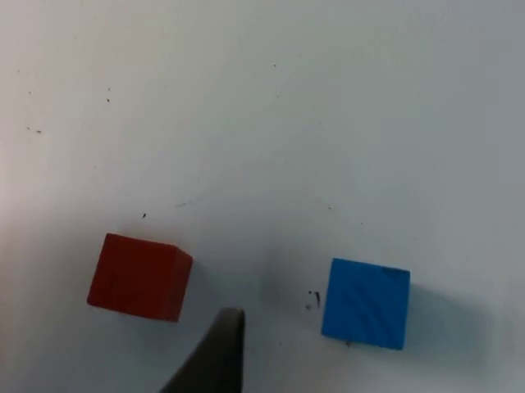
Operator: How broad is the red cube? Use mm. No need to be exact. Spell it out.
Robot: Sixty-six millimetres.
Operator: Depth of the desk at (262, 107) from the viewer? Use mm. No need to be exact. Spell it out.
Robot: Four hundred eleven millimetres.
